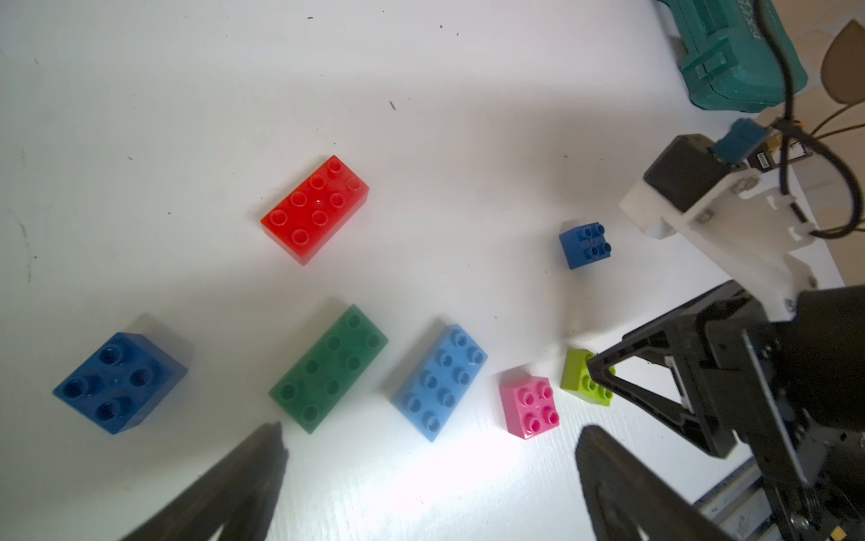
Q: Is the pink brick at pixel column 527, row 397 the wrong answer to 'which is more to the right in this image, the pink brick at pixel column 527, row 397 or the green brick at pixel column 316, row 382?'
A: no
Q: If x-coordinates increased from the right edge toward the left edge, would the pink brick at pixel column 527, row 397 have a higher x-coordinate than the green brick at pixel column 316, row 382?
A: no
